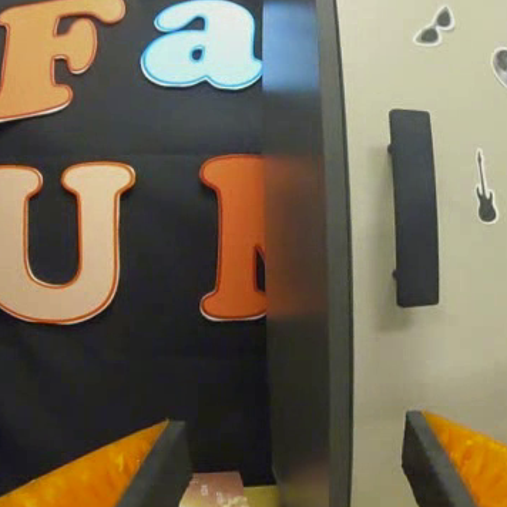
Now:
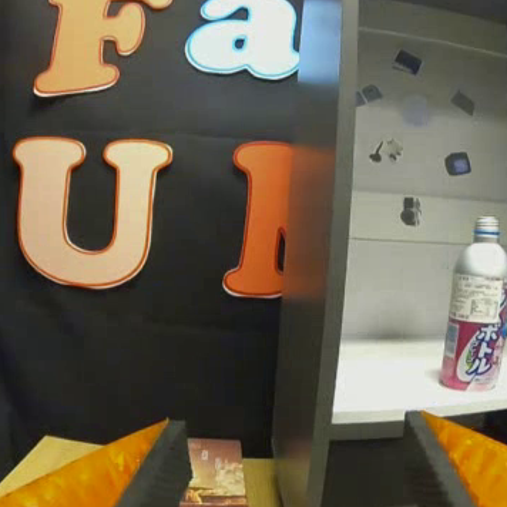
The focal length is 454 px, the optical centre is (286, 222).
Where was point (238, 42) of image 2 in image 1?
[196, 52]
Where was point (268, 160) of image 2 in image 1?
[237, 174]
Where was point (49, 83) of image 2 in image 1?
[0, 107]
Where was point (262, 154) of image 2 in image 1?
[231, 169]
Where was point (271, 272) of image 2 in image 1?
[251, 293]
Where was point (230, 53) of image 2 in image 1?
[187, 65]
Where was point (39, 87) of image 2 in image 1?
out of view
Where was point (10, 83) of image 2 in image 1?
out of view
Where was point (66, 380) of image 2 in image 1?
[47, 422]
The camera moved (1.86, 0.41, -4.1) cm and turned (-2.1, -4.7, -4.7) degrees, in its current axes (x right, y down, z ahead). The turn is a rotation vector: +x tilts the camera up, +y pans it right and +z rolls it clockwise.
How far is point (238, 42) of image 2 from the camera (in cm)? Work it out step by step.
Match in image 1: (196, 52)
Lens distortion: too large to triangulate
Depth by eye ~ 81.0 cm
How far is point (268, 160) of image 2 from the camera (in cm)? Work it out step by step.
Match in image 1: (237, 174)
Lens distortion: too large to triangulate
Depth by eye ~ 76.7 cm
